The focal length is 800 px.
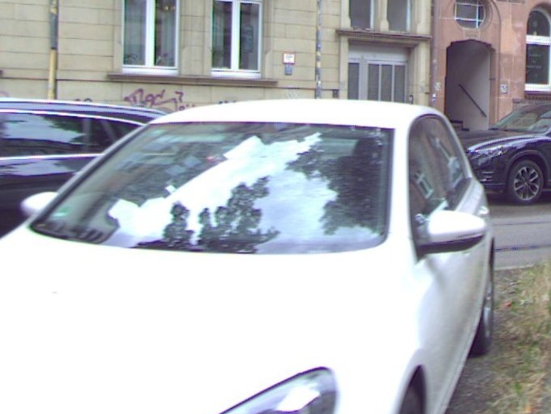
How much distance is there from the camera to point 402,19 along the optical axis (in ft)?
55.1

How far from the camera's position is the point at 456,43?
61.3 feet

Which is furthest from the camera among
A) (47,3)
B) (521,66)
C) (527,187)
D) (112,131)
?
(521,66)

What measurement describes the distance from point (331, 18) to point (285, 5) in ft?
3.47

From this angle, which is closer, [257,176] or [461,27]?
[257,176]

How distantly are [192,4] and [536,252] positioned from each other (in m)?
9.23

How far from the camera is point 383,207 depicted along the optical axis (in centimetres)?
279

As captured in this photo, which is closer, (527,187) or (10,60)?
(527,187)

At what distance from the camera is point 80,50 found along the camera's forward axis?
45.8 ft

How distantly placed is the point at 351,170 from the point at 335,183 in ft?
0.39

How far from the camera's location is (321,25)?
15.7 metres

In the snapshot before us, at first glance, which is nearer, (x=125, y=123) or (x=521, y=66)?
(x=125, y=123)

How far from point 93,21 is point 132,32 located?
3.28ft

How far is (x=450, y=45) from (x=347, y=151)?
52.7ft

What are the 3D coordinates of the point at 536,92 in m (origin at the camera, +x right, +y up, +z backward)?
(6.10, 2.55, -17.97)

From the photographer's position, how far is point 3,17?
44.6 feet

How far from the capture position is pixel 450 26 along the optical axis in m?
16.9

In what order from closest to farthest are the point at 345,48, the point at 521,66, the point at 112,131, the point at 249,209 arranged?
1. the point at 112,131
2. the point at 249,209
3. the point at 345,48
4. the point at 521,66

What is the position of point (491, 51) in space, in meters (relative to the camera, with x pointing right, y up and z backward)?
(4.89, 3.36, -17.41)

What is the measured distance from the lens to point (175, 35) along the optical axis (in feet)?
48.0

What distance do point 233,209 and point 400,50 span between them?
13.2 meters

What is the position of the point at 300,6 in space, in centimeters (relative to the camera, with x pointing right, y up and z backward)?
(49, 374, -1530)

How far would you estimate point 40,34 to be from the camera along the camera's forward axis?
13.8 m
